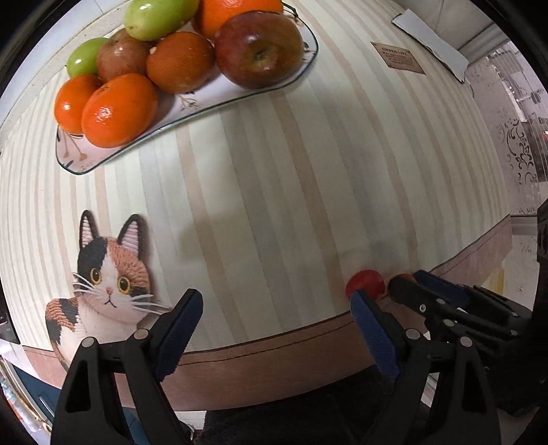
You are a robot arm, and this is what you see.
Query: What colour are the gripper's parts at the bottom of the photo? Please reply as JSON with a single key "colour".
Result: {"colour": "black"}
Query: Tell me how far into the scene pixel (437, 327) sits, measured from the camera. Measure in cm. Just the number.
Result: 8.7
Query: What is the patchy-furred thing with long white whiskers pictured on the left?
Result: A calico cat
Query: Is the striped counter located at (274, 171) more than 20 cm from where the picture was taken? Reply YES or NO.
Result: NO.
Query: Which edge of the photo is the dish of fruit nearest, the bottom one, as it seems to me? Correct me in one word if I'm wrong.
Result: Top
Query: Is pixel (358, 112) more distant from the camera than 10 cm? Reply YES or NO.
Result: YES.
